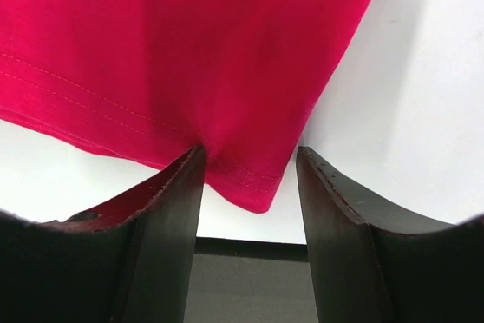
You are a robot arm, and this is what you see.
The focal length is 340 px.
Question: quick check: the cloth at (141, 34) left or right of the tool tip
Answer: The answer is left.

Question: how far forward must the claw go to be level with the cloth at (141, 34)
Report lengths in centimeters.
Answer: Looks like 2.3 cm.

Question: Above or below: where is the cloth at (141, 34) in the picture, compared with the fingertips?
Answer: In the picture, the cloth at (141, 34) is above the fingertips.

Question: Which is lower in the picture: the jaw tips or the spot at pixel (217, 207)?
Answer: In the picture, the spot at pixel (217, 207) appears lower than the jaw tips.

